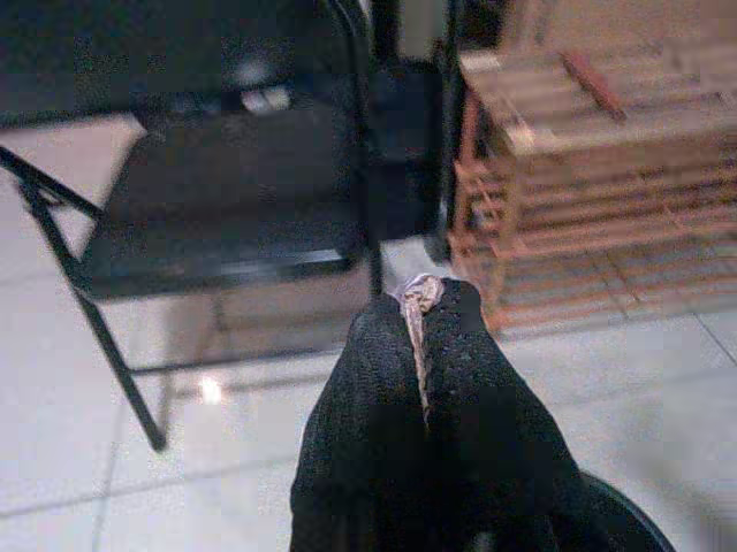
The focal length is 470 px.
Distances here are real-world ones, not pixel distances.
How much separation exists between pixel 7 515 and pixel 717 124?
1.134 metres

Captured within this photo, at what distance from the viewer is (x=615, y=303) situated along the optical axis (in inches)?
33.55

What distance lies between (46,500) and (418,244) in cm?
82.5

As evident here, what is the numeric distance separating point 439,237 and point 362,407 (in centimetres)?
90.6

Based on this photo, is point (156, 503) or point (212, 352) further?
point (212, 352)

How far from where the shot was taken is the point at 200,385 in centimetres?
85.7

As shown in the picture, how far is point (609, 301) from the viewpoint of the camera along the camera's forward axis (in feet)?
2.831

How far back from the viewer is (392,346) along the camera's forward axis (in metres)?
0.072

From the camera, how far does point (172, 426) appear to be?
0.810m

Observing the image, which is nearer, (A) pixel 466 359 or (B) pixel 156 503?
(A) pixel 466 359

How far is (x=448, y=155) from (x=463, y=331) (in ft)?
2.562

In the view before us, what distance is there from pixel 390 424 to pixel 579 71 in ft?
2.183

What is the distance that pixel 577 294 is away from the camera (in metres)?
0.931

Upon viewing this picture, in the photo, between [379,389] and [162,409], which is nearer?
[379,389]

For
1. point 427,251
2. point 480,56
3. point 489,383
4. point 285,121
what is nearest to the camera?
point 489,383

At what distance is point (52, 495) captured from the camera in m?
0.747

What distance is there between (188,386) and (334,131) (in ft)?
1.735

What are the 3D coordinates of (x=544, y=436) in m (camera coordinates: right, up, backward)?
(0.022, -0.021, -0.061)

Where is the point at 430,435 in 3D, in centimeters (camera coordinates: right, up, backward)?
(0.8, -2.1, -6.2)

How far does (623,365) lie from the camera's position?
2.753 ft

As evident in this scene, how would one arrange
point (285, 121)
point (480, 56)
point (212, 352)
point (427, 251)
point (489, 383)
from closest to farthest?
1. point (489, 383)
2. point (480, 56)
3. point (285, 121)
4. point (212, 352)
5. point (427, 251)

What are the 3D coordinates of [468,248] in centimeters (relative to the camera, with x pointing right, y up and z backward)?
(18.8, 5.6, -92.1)

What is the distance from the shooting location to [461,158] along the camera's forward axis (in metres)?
0.797
